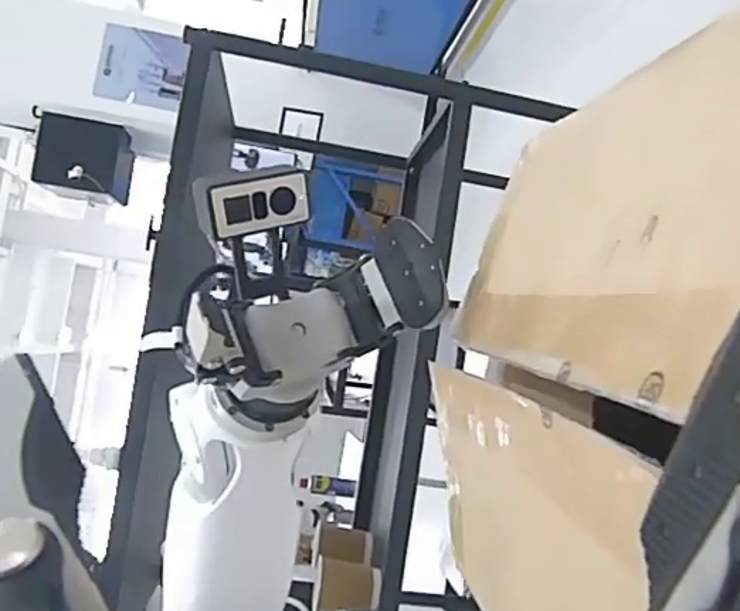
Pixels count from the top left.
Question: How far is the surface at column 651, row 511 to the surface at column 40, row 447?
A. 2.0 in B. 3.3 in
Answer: B

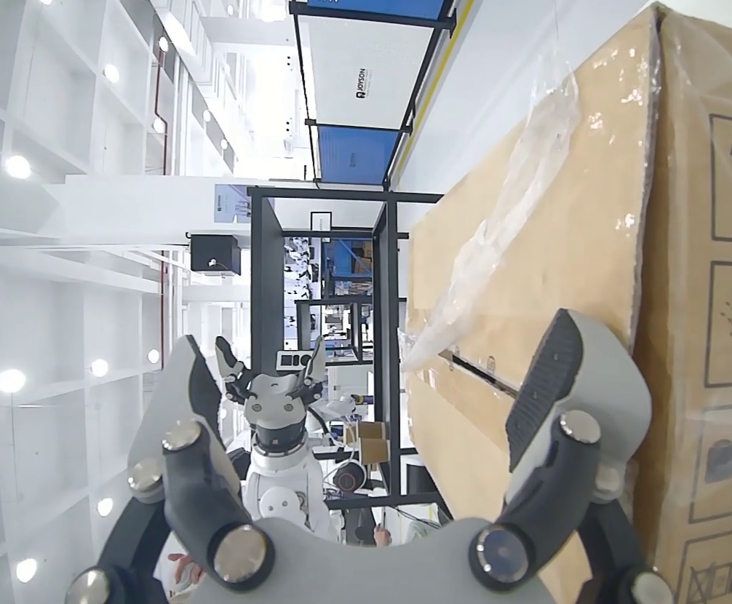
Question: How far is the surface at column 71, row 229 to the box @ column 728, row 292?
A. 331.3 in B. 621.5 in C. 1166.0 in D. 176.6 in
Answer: D

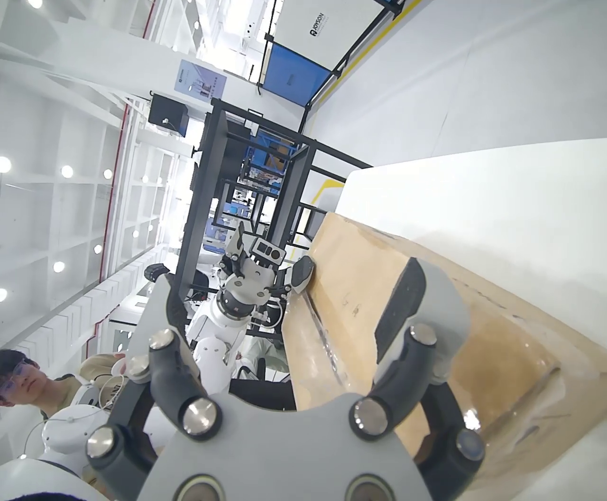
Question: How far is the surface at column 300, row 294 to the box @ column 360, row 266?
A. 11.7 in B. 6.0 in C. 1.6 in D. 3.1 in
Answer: B

